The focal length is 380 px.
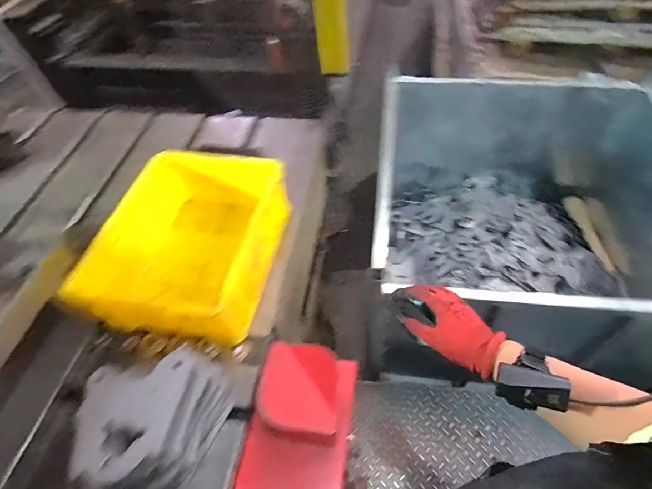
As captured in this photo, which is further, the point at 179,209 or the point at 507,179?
the point at 507,179

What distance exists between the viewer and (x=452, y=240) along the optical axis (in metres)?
1.81

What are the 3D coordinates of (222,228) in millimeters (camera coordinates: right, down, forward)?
(-223, -35, 849)

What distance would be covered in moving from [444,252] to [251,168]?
1.20m

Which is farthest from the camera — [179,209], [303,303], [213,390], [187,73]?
[187,73]

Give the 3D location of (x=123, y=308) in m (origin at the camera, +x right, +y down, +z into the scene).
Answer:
(-0.350, 0.111, 0.692)

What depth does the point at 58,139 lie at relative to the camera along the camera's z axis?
1.37m

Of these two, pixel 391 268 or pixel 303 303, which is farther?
pixel 391 268

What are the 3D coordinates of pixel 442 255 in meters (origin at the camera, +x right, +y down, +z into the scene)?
(0.546, 0.051, 1.713)

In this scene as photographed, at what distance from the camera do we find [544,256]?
1.78m

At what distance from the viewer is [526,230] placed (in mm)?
1865

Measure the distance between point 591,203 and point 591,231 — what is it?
0.698ft

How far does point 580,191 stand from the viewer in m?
2.23

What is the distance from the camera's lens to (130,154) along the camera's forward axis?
1.09 meters

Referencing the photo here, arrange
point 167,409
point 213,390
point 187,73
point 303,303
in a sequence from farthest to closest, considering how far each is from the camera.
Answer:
point 187,73, point 303,303, point 213,390, point 167,409

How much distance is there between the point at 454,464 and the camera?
1.31 m

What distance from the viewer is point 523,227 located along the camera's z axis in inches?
73.55

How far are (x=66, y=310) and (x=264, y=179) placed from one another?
15.99 inches

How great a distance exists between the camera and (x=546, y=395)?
37.3 cm

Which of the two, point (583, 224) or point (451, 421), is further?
point (583, 224)

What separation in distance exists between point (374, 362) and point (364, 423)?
0.43m

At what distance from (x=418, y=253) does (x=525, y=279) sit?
50.5 cm

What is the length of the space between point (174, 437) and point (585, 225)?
2.65 meters
